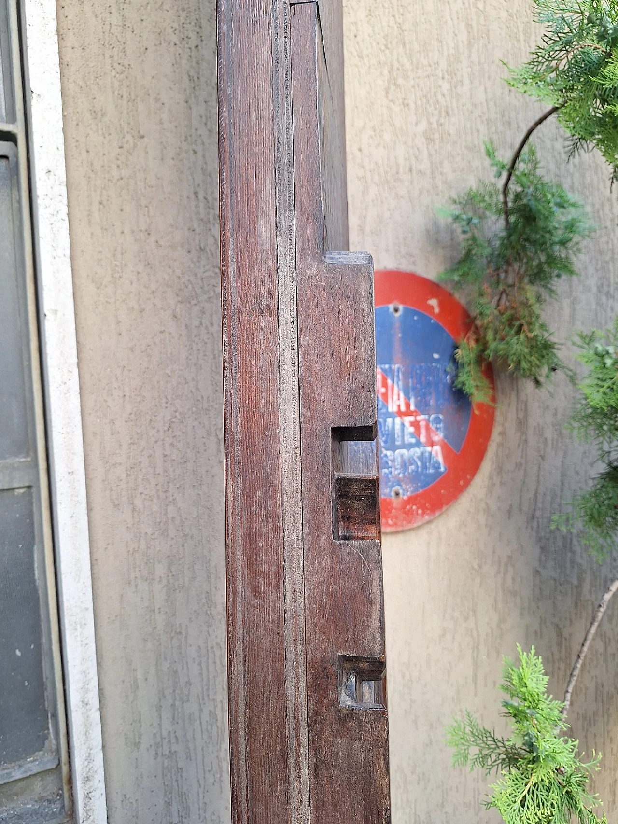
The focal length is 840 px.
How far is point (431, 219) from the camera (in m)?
0.978
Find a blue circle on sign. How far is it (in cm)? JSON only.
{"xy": [420, 396], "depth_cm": 97.1}
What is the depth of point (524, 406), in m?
1.007
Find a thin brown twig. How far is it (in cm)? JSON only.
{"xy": [516, 159], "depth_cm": 88.5}
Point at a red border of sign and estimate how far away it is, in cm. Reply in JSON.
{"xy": [480, 413], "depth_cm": 99.3}
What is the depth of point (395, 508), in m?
0.973
